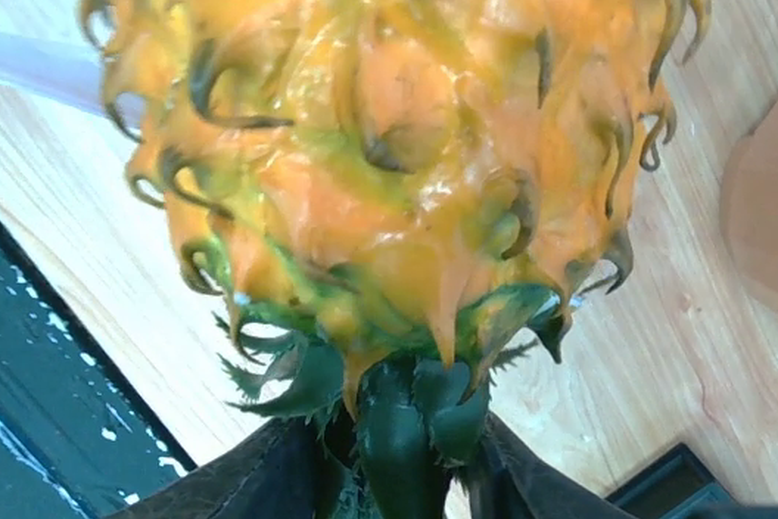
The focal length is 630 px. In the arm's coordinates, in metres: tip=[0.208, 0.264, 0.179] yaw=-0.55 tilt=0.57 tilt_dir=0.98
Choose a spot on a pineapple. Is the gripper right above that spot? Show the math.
Pineapple: pixel (394, 139)
Going straight down, the gripper lands at: (391, 417)
Offset right in the image ≈ 0.003 m
Offset up in the image ≈ 0.063 m
Image right, in the arm's axes = (cos(yaw), sin(yaw)) = (cos(-0.55), sin(-0.55)) = (0.853, -0.523)
Image up, in the arm's axes = (-sin(yaw), cos(yaw)) = (0.523, 0.853)
Move = offset right · image right + offset up · image up = 0.003 · (0.853, -0.523) + 0.063 · (0.523, 0.853) = (0.036, 0.052) m
New position = tip + move = (0.208, 0.264) + (0.036, 0.052) = (0.244, 0.316) m
Length of the move = √(0.036² + 0.052²) = 0.063 m
Lined up (within 0.02 m)? 0.063 ≥ 0.02, so no
